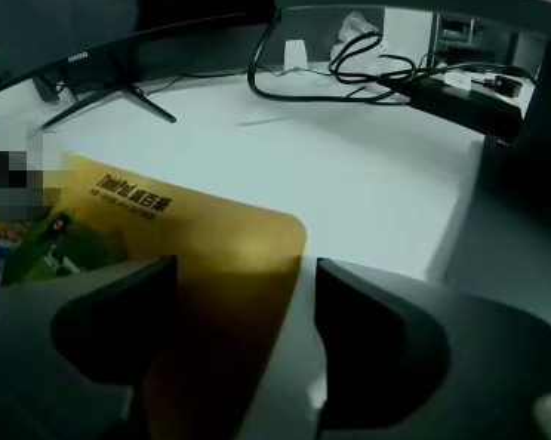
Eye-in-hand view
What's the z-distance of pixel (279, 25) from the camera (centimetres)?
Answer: Approx. 25.9 centimetres.
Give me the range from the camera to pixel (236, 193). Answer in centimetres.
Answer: Approx. 15.7 centimetres.
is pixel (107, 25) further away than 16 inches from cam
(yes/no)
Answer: No.
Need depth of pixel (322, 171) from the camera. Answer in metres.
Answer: Approx. 0.169 metres.
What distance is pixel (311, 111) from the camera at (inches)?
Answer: Approx. 9.1 inches.
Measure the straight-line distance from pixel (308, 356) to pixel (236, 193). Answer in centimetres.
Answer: Approx. 10.7 centimetres.
